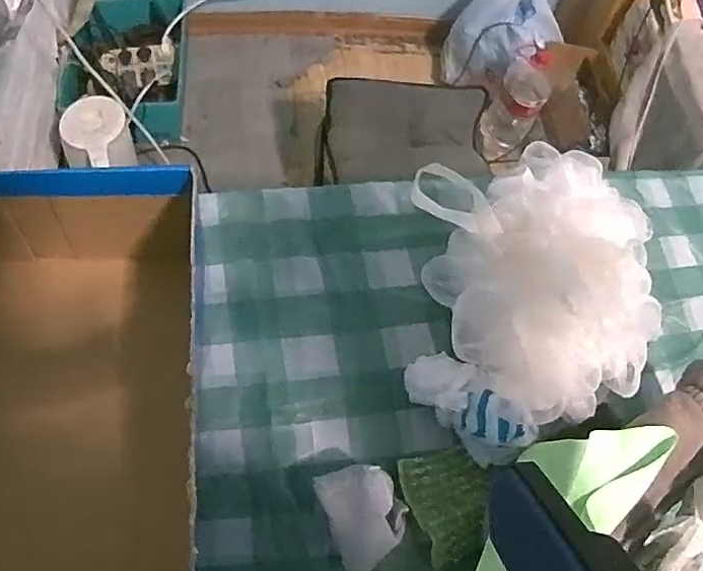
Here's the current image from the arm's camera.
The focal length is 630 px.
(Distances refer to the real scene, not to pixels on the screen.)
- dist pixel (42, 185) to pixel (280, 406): 8.2 inches
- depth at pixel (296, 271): 17.5 inches
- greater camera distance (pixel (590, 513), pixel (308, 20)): Pixel (308, 20)
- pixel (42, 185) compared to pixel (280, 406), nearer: Pixel (42, 185)
